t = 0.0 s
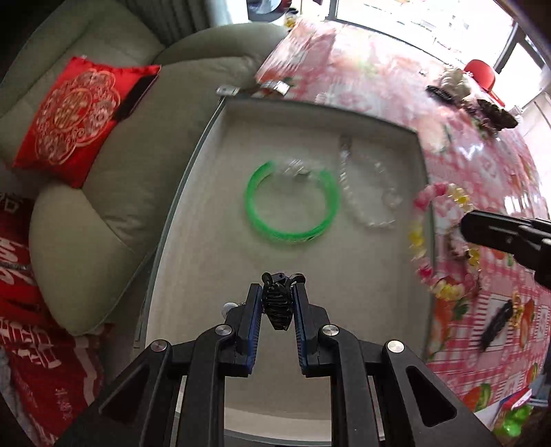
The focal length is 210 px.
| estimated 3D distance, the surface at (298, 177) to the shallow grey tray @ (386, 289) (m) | 0.126 |
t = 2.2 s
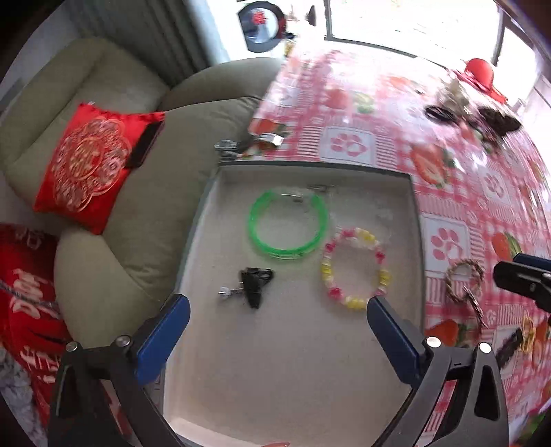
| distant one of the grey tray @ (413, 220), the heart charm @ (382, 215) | heart charm |
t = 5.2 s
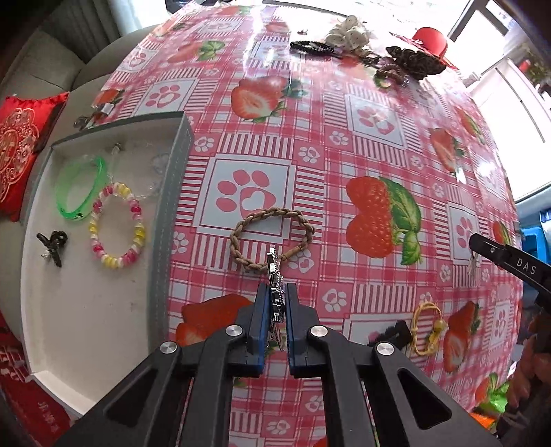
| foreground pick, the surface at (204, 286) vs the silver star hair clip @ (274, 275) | silver star hair clip @ (274, 275) |
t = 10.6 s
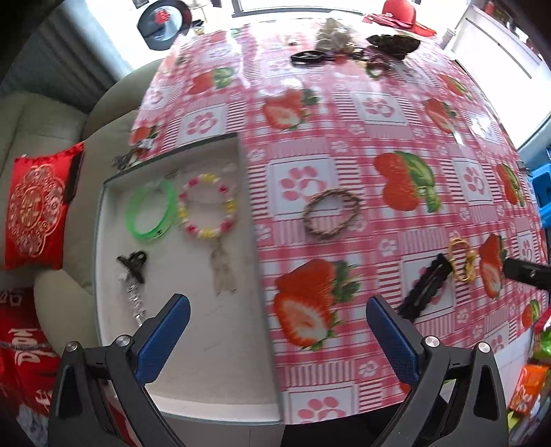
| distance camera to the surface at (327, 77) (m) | 0.264 |
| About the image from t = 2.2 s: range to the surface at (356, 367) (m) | 0.150 |
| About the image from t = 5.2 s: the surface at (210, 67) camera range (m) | 0.206 |
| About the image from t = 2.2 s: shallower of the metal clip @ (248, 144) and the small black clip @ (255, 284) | small black clip |
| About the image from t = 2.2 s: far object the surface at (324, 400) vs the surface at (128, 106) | surface at (128, 106) |
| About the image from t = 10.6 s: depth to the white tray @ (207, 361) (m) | 0.181 |
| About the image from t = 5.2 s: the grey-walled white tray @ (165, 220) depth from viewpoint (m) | 0.139 |
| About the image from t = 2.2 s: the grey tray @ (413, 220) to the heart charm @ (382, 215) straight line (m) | 0.035 |
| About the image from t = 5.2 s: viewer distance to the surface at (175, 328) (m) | 0.140 |
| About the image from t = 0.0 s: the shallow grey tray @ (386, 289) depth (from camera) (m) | 0.159 |
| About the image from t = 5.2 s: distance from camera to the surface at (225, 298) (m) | 0.149 |
